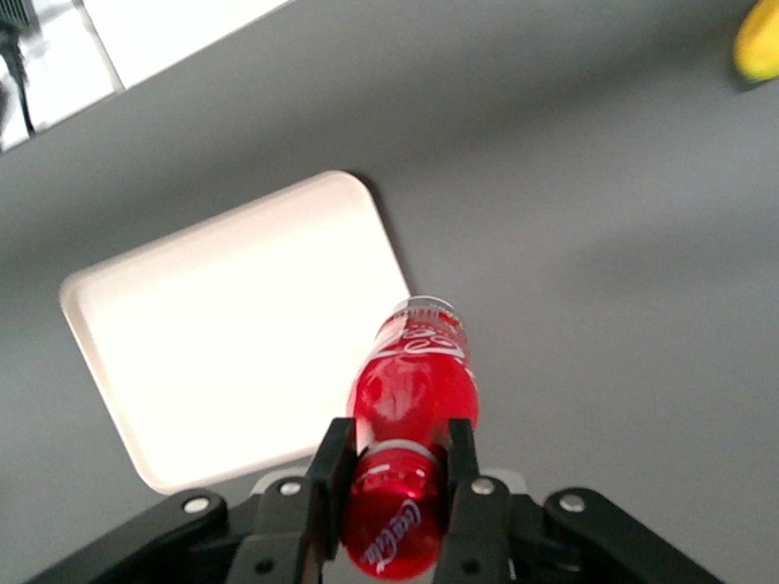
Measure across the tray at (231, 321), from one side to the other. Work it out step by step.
Real span ≈ 26.9 cm
Edge pixels: (204, 222), (299, 457)
Apparent span = √((299 - 204)² + (457 - 222)²) = 253 px
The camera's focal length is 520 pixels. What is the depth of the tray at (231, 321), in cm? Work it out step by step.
Distance = focal length × real span / apparent span = 520 × 26.9 / 253 = 55.3 cm
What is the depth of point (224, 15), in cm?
50.8
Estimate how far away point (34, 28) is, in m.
0.536
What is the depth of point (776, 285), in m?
0.472
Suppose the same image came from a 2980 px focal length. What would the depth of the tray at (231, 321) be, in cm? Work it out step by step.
Distance = focal length × real span / apparent span = 2980 × 26.9 / 253 = 316.8 cm
